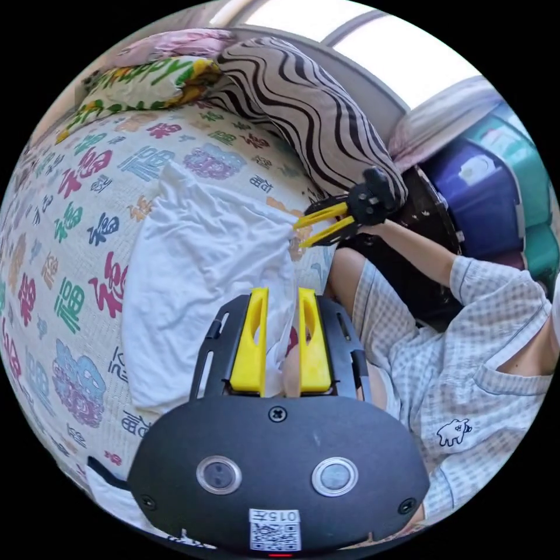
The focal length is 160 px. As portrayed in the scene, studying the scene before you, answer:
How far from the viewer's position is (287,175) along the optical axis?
0.547 meters

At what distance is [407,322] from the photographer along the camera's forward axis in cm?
40.4

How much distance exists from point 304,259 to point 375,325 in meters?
0.289

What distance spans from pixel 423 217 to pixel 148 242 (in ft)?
2.665

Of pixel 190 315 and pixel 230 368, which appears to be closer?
pixel 230 368

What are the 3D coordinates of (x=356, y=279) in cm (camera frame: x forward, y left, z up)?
(49.3, -23.3, 1.8)

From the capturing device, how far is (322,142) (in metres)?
0.419

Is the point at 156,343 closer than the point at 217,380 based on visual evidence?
No

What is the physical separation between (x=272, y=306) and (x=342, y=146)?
22.69 inches

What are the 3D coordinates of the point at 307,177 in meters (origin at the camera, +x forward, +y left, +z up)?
(0.607, -0.102, 0.459)

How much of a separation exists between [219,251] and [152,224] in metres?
0.172

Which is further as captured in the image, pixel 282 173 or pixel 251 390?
pixel 282 173

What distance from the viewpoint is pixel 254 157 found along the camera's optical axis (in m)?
0.492

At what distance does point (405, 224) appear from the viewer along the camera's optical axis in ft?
1.607

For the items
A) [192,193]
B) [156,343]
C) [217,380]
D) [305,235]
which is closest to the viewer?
[217,380]

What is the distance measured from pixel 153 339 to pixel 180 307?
0.276 ft

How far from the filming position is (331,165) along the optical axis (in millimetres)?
467

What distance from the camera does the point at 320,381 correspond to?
61mm

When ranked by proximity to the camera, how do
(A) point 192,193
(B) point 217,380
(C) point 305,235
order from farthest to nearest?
(C) point 305,235
(A) point 192,193
(B) point 217,380

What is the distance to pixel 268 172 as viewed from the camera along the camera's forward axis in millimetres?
499

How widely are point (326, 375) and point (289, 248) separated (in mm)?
402

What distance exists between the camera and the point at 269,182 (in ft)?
1.595

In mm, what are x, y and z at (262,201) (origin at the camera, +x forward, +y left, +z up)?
(446, 62, 246)
